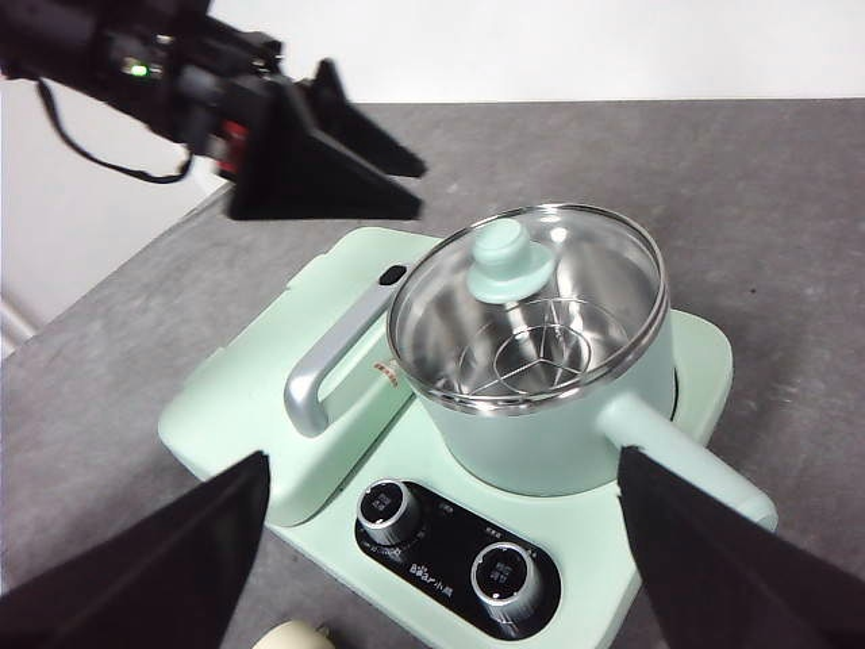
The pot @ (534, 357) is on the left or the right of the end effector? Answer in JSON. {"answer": "right"}
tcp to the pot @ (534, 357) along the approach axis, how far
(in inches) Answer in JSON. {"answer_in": 9.0}
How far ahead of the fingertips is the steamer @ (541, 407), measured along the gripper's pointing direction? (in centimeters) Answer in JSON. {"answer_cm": 15.5}
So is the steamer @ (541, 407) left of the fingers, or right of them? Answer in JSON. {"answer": "right"}
